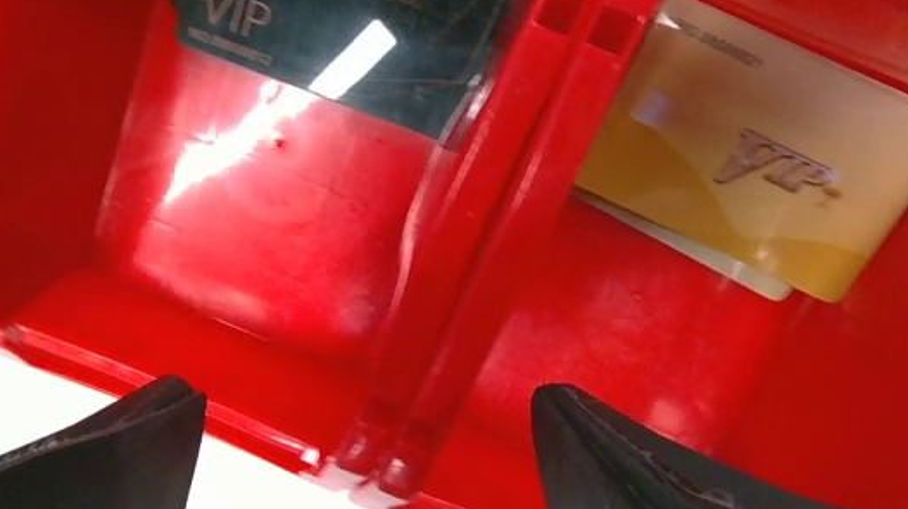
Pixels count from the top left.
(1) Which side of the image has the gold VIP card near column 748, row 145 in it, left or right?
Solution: Right
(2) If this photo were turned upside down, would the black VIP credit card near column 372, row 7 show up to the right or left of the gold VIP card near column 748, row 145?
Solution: Right
